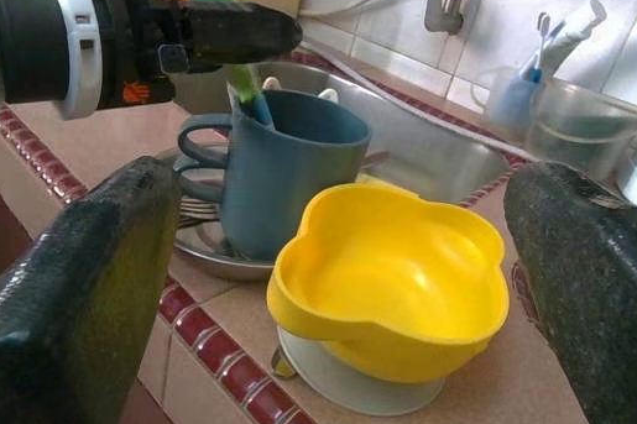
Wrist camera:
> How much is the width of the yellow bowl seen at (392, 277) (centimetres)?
10.2 centimetres
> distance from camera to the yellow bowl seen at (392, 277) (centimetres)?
28.3 centimetres
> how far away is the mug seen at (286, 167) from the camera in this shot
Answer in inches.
10.7 inches
